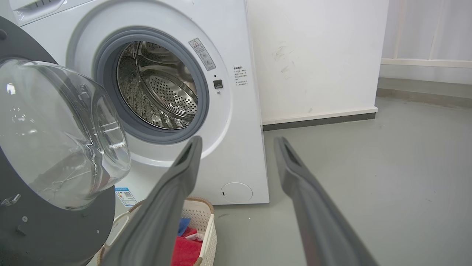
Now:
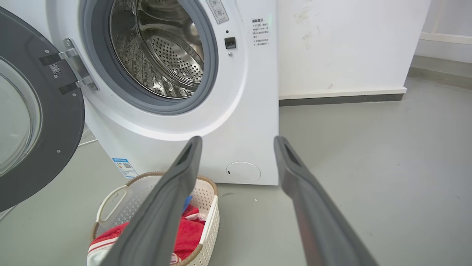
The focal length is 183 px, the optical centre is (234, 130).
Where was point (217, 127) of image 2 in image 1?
[210, 152]
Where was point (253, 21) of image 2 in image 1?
[234, 68]
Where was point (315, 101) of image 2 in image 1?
[298, 124]
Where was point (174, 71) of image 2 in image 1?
[170, 104]
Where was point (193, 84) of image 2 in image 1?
[187, 115]
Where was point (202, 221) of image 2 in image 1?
[201, 241]
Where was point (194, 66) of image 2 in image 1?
[188, 100]
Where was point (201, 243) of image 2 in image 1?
[201, 256]
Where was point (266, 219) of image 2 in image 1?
[260, 235]
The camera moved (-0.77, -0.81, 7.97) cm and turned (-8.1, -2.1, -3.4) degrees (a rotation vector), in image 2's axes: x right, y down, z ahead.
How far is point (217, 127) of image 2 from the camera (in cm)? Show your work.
In image 1: (210, 152)
Lens distortion: small
Without the rotation = (210, 152) rotated by (8.1, 2.1, 3.4) degrees = (216, 125)
Disparity in y = 125 - 127 = -2 px, too small to triangulate
Depth ≈ 50.2 cm
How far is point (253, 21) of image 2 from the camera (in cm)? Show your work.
In image 1: (234, 68)
Lens distortion: small
Without the rotation = (234, 68) rotated by (8.1, 2.1, 3.4) degrees = (246, 38)
Disparity in y = 38 - 21 = 17 px
Pixels from centre = 38 - 130 = -92 px
Depth = (focal length × move down - pixels from centre × move ahead) / disparity = (183 × (-0.81) - (-92) × 7.97) / 17 = (-148.23 - (-733.24)) / 17 = 585.01 / 17 = 34.4 cm
